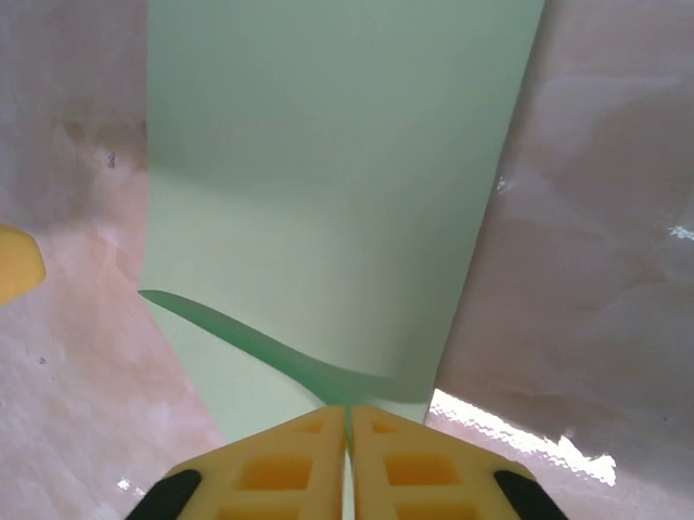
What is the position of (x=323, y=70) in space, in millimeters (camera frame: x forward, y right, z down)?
(100, -6, -46)

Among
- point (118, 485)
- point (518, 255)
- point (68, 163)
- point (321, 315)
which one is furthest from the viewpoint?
point (118, 485)

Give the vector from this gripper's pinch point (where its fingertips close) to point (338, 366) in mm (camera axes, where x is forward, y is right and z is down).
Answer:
(23, -3, -8)

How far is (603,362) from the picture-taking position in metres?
0.088

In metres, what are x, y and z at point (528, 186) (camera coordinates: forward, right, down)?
(0.087, 0.037, -0.016)

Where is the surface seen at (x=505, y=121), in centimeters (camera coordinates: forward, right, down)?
(8.6, 3.2, -2.9)

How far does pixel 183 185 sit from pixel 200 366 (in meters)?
0.058

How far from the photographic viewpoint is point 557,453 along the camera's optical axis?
0.316ft

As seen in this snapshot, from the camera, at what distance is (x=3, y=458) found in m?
0.214

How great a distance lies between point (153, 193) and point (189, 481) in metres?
0.096

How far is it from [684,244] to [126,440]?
0.615 ft

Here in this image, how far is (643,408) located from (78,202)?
0.570ft

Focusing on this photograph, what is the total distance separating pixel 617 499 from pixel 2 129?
0.223 m

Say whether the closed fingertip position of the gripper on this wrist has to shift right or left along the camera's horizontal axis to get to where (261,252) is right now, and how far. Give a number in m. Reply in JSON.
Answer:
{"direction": "left", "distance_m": 0.024}

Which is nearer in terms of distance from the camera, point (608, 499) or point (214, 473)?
point (214, 473)

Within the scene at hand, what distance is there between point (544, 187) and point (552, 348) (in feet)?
0.113

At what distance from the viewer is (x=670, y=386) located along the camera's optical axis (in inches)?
3.31

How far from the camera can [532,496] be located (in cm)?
5.7

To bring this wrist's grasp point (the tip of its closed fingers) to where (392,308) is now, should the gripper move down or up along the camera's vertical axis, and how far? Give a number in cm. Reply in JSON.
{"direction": "up", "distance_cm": 2.5}

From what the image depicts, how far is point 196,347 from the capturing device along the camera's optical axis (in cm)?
13.8

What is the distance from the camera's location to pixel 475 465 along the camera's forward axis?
65mm

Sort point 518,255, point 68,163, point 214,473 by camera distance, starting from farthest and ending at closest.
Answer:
point 68,163
point 518,255
point 214,473

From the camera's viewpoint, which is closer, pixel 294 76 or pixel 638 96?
pixel 638 96

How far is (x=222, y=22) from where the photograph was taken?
0.108 m

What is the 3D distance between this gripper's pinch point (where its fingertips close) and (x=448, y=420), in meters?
0.028

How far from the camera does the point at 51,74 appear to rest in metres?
0.139
